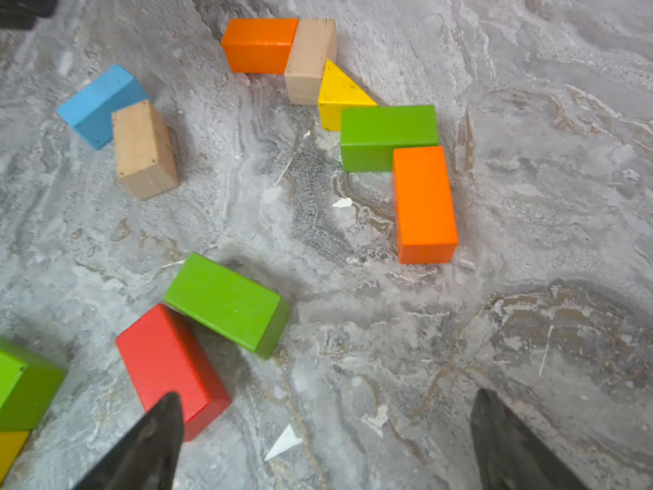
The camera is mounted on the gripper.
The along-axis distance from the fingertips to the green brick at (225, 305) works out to 0.084 meters.
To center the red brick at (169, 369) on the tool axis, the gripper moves 0.080 meters to the left and 0.059 meters down.
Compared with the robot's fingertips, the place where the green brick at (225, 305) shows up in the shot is higher.
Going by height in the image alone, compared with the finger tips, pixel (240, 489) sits lower.
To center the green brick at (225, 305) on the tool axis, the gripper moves 0.056 meters to the left and 0.040 meters down.
